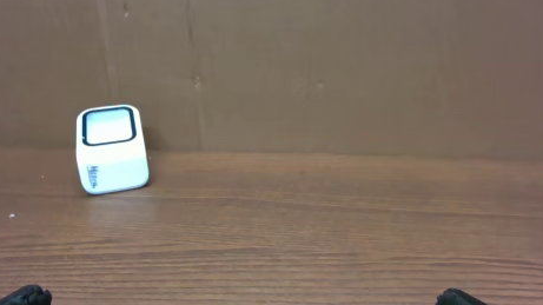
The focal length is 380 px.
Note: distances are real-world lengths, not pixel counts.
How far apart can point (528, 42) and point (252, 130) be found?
409mm

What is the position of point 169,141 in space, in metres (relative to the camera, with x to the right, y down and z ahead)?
(-0.178, -0.018, 0.653)

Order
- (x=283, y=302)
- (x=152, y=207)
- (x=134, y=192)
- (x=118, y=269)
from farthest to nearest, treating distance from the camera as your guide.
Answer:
(x=134, y=192), (x=152, y=207), (x=118, y=269), (x=283, y=302)

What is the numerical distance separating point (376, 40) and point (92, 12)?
0.428 metres

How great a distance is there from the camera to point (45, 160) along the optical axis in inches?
24.23

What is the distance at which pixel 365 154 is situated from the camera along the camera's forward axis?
0.629 m

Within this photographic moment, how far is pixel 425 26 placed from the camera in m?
0.548

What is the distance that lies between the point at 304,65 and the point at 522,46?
0.300 meters

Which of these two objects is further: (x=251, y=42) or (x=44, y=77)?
(x=44, y=77)

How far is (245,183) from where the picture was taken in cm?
54.3

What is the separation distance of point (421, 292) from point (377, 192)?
0.605 feet

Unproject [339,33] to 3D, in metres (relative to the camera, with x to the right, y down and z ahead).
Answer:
(0.097, -0.171, 0.561)

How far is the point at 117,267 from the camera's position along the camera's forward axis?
1.229ft

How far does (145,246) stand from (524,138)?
56.9cm

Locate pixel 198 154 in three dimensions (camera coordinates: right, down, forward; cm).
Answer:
(-12.2, 0.4, 63.2)

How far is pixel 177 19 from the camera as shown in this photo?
57.1 cm

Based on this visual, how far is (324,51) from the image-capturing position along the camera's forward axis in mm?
573

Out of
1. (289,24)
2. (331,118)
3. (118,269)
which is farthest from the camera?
(331,118)

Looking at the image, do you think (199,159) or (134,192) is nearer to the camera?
(134,192)

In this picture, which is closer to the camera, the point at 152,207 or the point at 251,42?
the point at 152,207

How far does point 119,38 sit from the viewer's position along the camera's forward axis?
590 millimetres

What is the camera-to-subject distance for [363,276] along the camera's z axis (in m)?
0.367

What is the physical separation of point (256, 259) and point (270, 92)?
29.6cm
